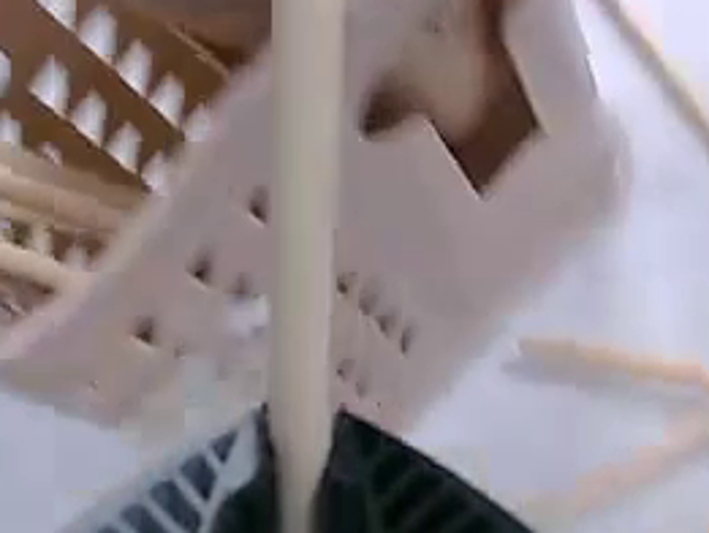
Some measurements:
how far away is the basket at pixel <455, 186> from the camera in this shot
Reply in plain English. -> Around 26.1cm.
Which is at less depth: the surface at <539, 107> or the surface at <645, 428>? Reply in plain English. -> That's the surface at <539, 107>.
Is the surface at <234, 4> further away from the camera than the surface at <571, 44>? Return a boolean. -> false
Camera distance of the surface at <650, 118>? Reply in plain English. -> Estimated at 32.3cm.
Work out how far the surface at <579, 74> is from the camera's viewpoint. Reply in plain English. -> Close to 27.0cm.
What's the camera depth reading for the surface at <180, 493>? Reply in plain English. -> Maybe 12.0cm.
